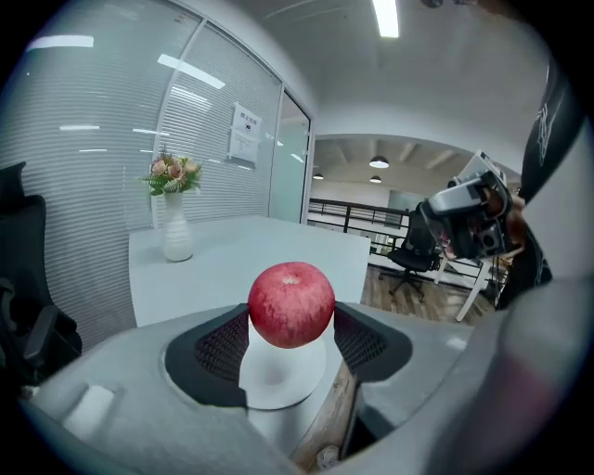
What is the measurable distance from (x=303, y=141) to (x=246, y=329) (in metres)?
2.507

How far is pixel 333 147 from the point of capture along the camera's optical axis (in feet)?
14.049

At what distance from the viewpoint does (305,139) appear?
205.0cm

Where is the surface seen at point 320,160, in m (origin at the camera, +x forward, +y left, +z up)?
(4.886, -0.914, 2.810)

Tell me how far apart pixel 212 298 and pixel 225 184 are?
1.012 m

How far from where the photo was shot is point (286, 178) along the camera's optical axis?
1790 mm

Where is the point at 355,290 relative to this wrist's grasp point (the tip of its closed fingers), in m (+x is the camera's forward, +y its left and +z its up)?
(0.203, -0.137, -0.082)

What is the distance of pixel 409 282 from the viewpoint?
151.6cm

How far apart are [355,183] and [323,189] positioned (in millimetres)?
1282

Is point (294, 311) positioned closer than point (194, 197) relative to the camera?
Yes

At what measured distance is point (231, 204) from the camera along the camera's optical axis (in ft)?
3.604

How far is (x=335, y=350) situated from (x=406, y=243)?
207.3cm

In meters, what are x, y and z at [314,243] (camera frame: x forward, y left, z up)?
(0.642, -0.082, -0.038)

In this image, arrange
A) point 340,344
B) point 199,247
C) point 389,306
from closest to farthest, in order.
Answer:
1. point 340,344
2. point 199,247
3. point 389,306

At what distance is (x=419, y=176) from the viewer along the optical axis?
3799 mm

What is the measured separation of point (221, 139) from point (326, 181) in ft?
16.297

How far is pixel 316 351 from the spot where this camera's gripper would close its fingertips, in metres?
0.118

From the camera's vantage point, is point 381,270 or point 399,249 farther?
point 381,270

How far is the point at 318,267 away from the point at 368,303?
1261mm

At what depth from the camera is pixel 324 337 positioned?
0.619ft

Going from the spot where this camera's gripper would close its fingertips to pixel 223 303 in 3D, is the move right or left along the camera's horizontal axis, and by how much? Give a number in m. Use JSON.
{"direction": "left", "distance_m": 0.148}

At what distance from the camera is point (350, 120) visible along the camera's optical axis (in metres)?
1.847

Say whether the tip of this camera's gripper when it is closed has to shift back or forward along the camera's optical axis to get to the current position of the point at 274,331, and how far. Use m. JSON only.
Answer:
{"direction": "back", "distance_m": 0.031}

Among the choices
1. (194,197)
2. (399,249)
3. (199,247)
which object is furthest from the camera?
(399,249)

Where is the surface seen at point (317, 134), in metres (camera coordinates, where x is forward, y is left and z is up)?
(2.150, -0.378, 1.772)

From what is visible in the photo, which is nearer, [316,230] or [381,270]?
[316,230]

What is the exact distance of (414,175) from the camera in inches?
152.95
